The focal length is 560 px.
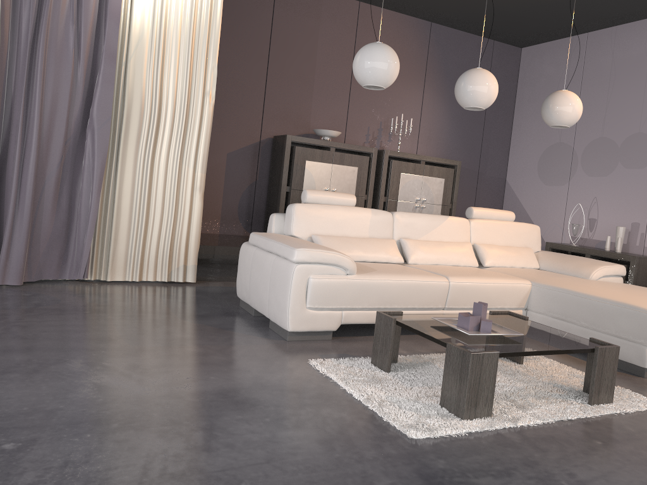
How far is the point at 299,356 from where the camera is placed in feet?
9.40

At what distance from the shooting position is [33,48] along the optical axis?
3.75 metres

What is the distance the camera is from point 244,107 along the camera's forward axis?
5749 mm

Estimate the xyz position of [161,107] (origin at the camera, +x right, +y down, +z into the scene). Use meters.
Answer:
(-1.24, -0.82, 4.28)

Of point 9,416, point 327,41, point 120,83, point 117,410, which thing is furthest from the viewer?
point 327,41

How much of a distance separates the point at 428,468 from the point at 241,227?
14.0ft

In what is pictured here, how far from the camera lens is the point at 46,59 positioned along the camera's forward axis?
3.75 metres

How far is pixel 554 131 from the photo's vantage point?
6.79 m

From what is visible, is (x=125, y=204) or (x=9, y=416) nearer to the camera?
(x=9, y=416)

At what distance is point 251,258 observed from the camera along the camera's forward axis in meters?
3.65

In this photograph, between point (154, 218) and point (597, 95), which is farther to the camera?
point (597, 95)

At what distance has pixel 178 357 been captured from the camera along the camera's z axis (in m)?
2.64

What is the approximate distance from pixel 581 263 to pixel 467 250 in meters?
0.90

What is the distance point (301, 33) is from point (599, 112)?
135 inches

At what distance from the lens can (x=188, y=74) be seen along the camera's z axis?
14.2 ft

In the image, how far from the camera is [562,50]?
678 cm

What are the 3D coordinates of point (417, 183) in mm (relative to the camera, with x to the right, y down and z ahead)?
(1056, -354, 6297)

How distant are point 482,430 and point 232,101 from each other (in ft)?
14.3

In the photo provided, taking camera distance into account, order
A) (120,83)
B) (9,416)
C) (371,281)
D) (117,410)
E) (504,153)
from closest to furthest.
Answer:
(9,416)
(117,410)
(371,281)
(120,83)
(504,153)

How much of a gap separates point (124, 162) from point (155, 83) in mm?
642

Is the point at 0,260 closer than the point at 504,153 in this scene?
Yes

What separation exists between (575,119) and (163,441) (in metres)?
3.84

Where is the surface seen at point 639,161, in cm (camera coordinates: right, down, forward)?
(327, -55, 579)
